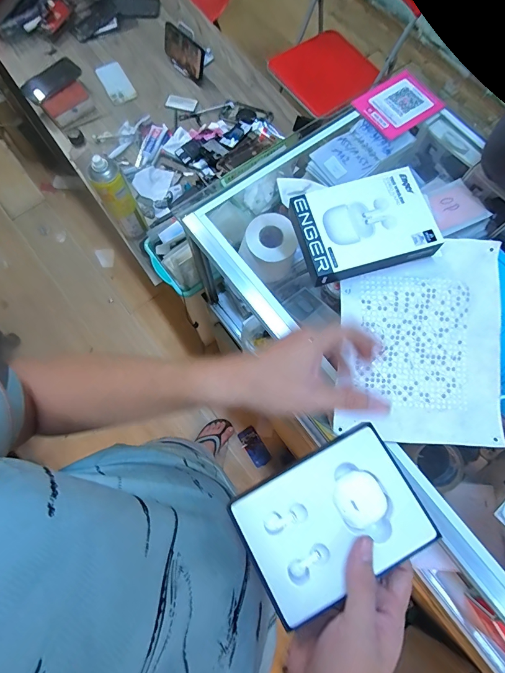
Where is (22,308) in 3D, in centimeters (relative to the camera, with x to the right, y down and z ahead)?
(-104.3, -12.5, 157.3)

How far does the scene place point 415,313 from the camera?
438 millimetres

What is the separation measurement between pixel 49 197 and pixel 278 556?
190.9 cm

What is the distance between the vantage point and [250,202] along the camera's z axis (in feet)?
2.447

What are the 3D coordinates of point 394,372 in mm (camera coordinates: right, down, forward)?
(179, 45, 438)

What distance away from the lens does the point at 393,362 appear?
0.439 m

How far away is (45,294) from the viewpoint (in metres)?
1.597

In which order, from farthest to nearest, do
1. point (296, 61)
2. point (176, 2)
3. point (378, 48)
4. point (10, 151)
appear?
point (378, 48) → point (10, 151) → point (296, 61) → point (176, 2)

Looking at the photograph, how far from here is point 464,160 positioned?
1.843 feet

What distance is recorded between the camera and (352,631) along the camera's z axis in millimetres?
262

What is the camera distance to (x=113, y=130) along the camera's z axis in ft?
3.061

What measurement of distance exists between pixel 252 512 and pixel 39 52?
1.338 meters

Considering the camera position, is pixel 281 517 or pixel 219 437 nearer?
pixel 281 517

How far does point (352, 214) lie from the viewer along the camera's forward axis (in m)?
0.429

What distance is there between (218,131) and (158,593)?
986mm

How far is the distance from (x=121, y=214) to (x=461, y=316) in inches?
26.78

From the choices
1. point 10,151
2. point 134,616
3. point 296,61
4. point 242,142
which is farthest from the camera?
point 10,151

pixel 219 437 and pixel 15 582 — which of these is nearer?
pixel 15 582

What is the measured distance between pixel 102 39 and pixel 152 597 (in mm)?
1343

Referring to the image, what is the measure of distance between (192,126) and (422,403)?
893 millimetres

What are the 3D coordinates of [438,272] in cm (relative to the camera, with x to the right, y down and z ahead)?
(23.7, -8.2, 44.2)

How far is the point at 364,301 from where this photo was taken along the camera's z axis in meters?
0.433

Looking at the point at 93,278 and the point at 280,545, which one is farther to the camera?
the point at 93,278
